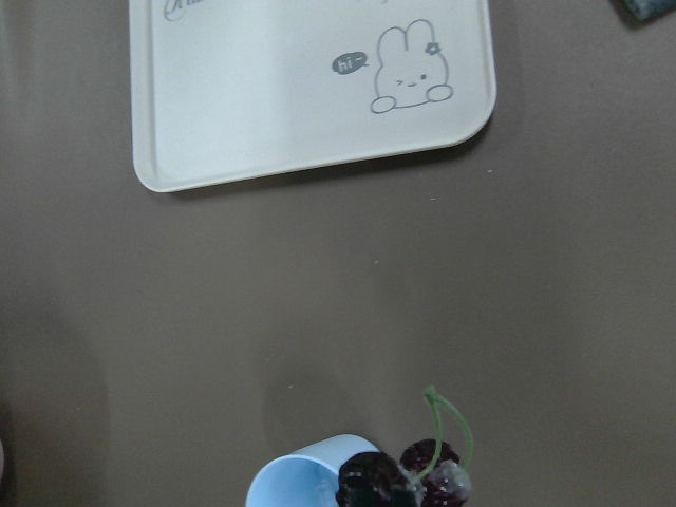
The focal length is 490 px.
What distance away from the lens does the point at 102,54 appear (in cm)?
47.1

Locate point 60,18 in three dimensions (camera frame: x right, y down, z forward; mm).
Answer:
(-284, -238, 496)

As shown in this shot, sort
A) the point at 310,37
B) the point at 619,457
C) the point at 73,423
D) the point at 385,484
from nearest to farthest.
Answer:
1. the point at 385,484
2. the point at 619,457
3. the point at 310,37
4. the point at 73,423

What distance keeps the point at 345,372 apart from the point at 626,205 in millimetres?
215

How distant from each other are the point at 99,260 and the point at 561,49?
0.417m

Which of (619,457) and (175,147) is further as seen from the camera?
(175,147)

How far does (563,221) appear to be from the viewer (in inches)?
12.19

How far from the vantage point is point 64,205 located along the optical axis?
0.477 metres

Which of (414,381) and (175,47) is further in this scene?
(175,47)

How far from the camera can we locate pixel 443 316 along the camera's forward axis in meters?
0.334

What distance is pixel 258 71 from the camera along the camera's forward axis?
40.1 centimetres

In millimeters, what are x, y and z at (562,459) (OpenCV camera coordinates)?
(138, 129, 301)

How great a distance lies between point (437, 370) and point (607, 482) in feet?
0.385

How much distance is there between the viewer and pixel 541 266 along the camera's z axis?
0.313 metres

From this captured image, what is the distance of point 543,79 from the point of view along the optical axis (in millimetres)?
319

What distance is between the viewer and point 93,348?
0.452m

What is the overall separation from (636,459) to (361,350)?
18.0 centimetres

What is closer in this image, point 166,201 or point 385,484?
point 385,484

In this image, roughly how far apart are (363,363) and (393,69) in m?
0.216

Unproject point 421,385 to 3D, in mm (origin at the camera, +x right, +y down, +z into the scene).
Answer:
(57, 92, 337)

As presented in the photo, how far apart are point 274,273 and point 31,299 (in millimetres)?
278

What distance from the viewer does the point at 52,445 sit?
0.465 metres

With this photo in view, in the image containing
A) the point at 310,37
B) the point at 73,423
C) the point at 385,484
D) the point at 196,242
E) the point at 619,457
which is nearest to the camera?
the point at 385,484
